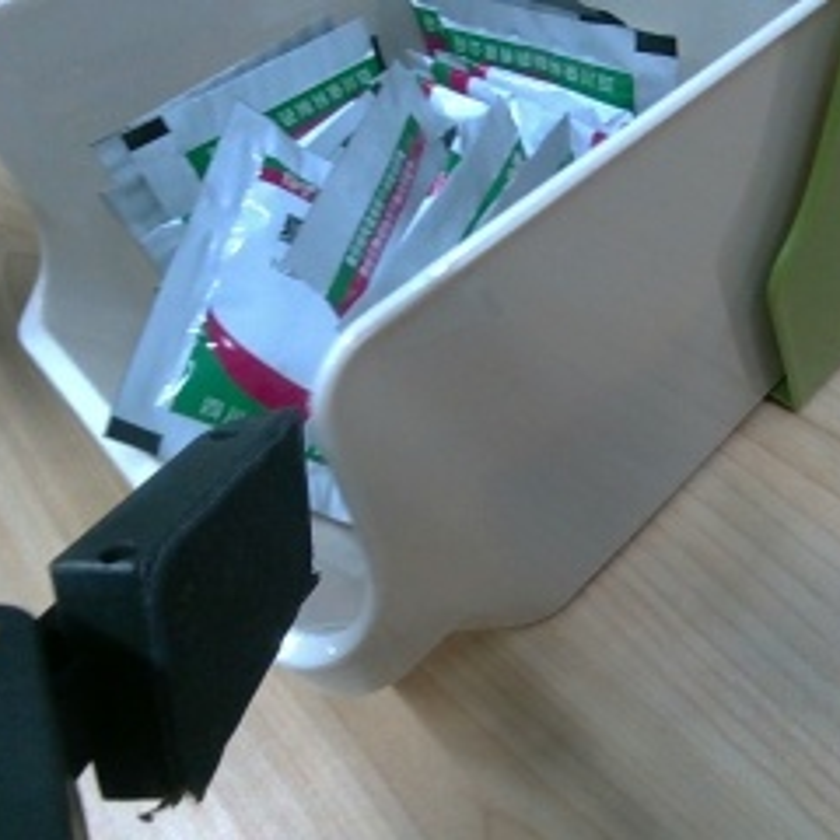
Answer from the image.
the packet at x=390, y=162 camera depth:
163 millimetres
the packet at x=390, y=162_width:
17 millimetres
